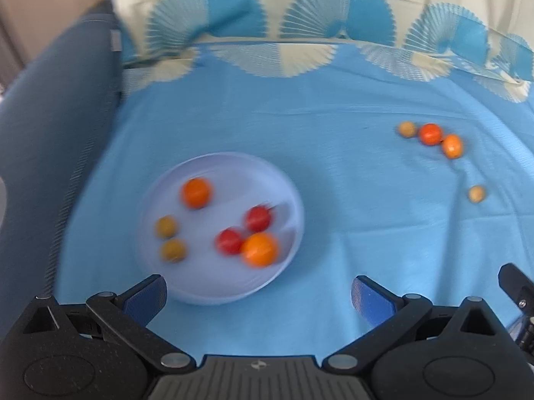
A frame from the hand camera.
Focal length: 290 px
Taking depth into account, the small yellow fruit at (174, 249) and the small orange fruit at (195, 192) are seventy-three millimetres apart.
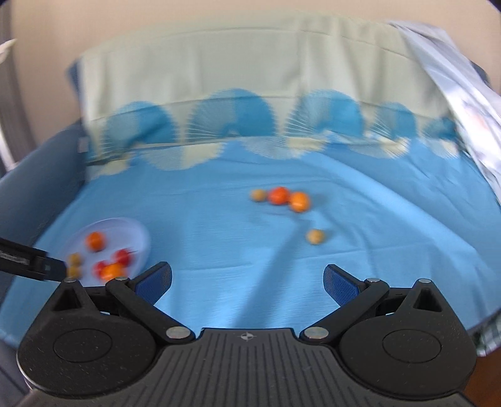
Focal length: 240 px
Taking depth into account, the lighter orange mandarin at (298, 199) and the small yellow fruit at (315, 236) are eighty-nine millimetres apart.
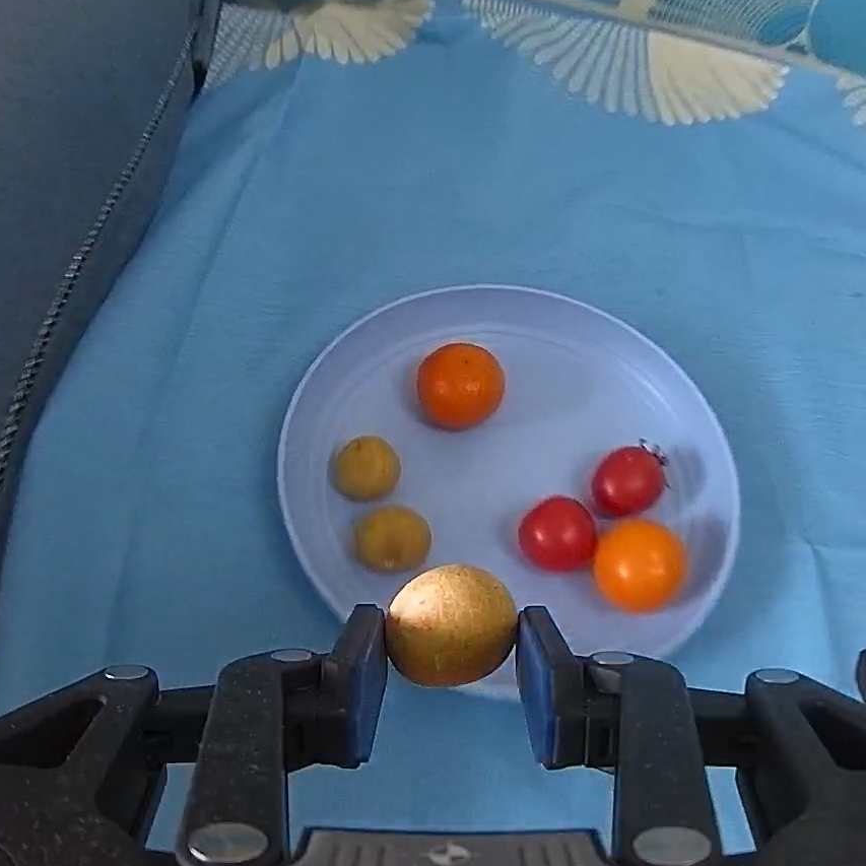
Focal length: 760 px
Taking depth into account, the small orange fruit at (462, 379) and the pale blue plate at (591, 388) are sixty-seven millimetres apart.
